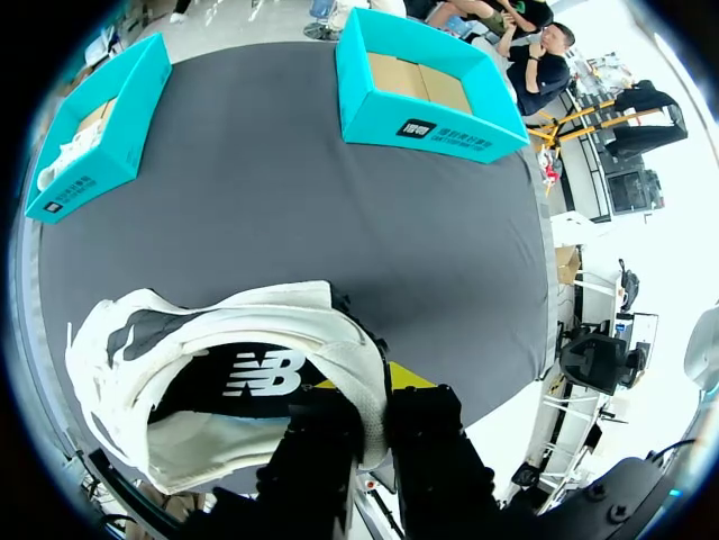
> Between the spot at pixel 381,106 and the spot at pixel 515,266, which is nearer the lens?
spot at pixel 381,106
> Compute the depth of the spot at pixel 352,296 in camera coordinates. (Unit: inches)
14.7
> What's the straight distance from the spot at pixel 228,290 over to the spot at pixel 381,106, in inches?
13.7
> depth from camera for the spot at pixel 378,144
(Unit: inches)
15.2
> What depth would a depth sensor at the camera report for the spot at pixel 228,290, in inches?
11.9
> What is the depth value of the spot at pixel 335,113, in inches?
14.0
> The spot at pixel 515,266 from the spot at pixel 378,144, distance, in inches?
17.2
